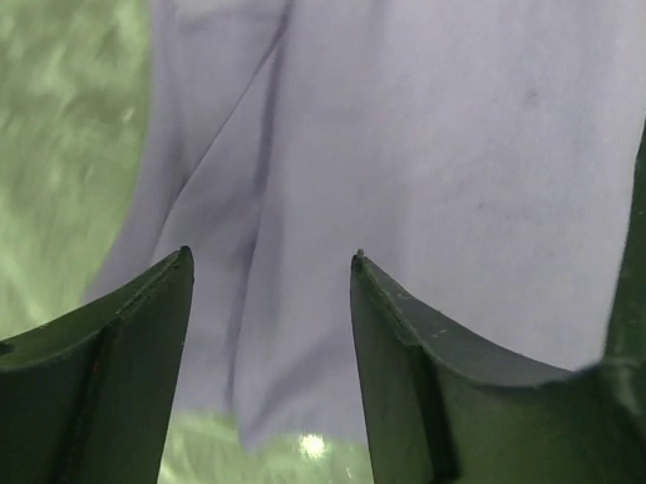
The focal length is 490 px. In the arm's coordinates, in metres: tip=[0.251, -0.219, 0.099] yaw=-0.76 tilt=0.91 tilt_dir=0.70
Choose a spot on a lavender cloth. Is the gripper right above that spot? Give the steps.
Lavender cloth: at (415, 94)
Where the gripper would land: (253, 247)
Offset right in the picture ≈ 0.075 m
Offset up in the picture ≈ 0.073 m
Picture right, in the arm's axes = (cos(yaw), sin(yaw)) = (cos(-0.76), sin(-0.76)) = (0.725, -0.689)
Picture up, in the arm's axes = (-sin(yaw), cos(yaw)) = (0.689, 0.725)
Move = offset right × picture right + offset up × picture up = 0.075 × (0.725, -0.689) + 0.073 × (0.689, 0.725) = (0.105, 0.001) m
Target = tip + move = (0.251, -0.219) + (0.105, 0.001) = (0.356, -0.218) m
Distance to move = √(0.105² + 0.001²) = 0.105 m
Lined up (within 0.02 m)? 0.105 ≥ 0.02, so no
